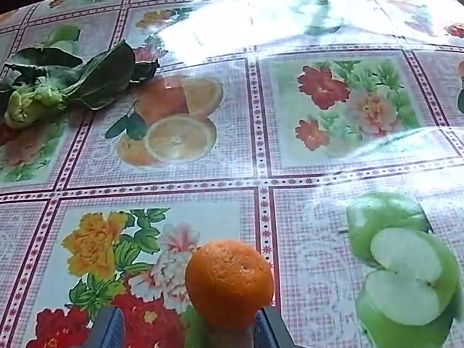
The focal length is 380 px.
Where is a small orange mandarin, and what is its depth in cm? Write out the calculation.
Pixel: (230, 283)
Opposite edges: (198, 312), (258, 252)
Apparent span = √((258 − 198)² + (312 − 252)²) = 85 px
Real span ≈ 3.2 cm
Distance from the camera = focal length × real span / apparent span = 380 × 3.2 / 85 = 14.3 cm
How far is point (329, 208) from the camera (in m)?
0.178
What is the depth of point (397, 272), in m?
0.144
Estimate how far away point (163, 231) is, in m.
0.191
